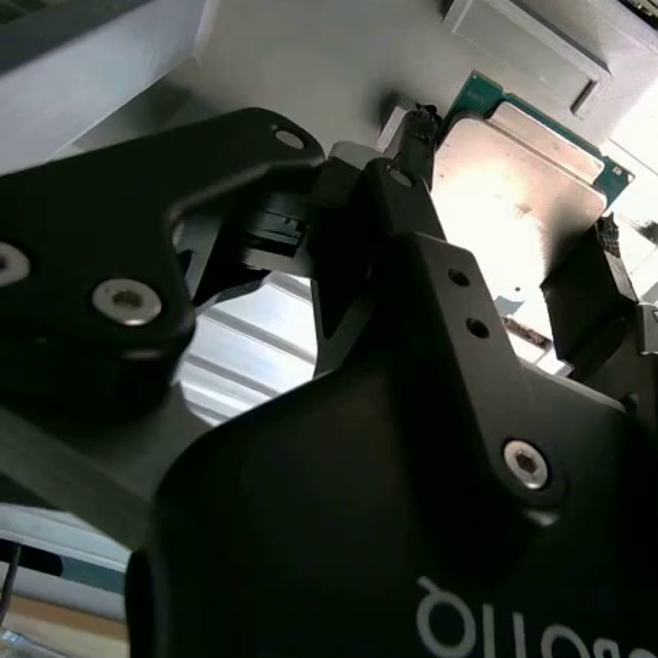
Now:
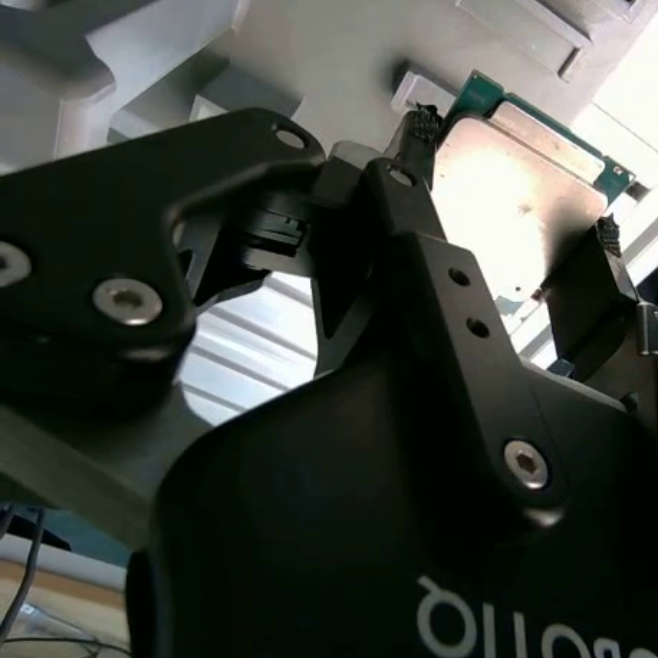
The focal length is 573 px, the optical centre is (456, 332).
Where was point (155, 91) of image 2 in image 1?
[111, 124]
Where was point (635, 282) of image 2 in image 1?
hidden
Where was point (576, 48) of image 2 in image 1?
[593, 80]
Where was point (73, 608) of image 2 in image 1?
[58, 635]
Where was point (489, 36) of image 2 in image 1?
[491, 66]
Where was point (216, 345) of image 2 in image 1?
[191, 392]
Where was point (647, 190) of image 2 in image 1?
out of view
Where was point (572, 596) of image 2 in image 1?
on the gripper
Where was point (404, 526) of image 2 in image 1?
on the gripper
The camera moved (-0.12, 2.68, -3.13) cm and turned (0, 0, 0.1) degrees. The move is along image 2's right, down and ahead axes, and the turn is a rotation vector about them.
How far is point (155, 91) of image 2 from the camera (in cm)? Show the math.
In image 1: (111, 124)
Lens distortion: small
With the camera's turn undone = (111, 124) rotated by (0, 0, -0.1) degrees = (111, 125)
Disparity in x = 111 - 155 = -44 px
Pixels from centre = 111 - 456 = -345 px
Depth = (focal length * move right - pixels from centre * move ahead) / disparity = (573 * (-0.12) - (-345) * (-3.13)) / (-44) = (-68.76 - 1079.85) / (-44) = -1148.61 / (-44) = 26.1 cm
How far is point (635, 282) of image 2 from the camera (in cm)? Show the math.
In image 1: hidden, so can't triangulate
Depth: about 31.4 cm
